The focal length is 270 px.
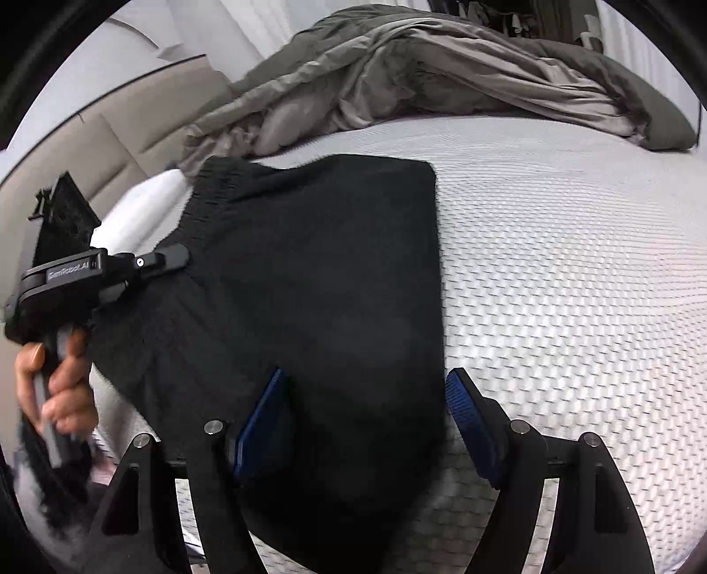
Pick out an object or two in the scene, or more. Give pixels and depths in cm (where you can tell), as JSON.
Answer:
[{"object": "bed", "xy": [574, 265], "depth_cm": 15.1}, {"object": "black pants", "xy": [309, 287]}]

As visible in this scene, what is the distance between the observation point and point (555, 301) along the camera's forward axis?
14.0 centimetres

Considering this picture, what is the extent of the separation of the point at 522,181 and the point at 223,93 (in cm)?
68.4

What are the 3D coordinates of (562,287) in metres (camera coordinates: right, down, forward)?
(0.131, -0.009, 0.144)

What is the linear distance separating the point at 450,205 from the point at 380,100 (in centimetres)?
45.8

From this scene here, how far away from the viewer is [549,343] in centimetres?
12.6

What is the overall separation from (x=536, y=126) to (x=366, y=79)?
36.9cm

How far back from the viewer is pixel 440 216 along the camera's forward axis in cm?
22.6

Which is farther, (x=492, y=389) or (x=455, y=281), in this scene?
(x=455, y=281)

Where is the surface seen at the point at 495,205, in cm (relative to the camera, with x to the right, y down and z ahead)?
(12.0, -8.6, 21.5)

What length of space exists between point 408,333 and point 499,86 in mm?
586

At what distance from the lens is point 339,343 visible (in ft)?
0.424

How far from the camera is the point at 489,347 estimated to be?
13.8 cm

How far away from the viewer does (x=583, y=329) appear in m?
0.122

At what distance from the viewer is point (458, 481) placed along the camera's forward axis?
97 mm

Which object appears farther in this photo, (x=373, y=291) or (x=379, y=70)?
(x=379, y=70)

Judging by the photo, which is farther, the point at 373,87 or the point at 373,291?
the point at 373,87

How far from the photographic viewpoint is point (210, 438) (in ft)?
0.207
